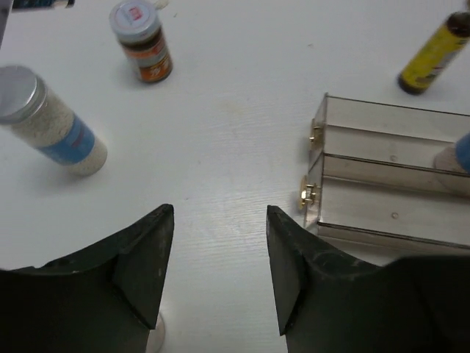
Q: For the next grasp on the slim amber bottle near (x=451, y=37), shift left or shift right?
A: Relative to the gripper, the slim amber bottle near (x=451, y=37) is on the right.
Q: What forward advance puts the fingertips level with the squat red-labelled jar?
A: Depth-wise, along the approach, the squat red-labelled jar lies in front of the fingers by 0.291 meters.
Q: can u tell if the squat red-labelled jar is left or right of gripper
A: Compared with the jaws, the squat red-labelled jar is off to the left.
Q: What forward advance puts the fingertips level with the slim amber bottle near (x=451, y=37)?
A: The approach-axis offset between the TCP and the slim amber bottle near (x=451, y=37) is 0.254 meters.
